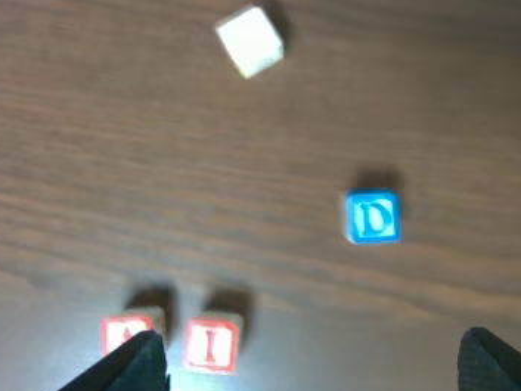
I'd like the distance from the camera to the red-faced cube @ column 213, row 334. 29.2 centimeters
Before I do anything, I need to know how wide the red-faced cube @ column 213, row 334 is. 3.2 centimeters
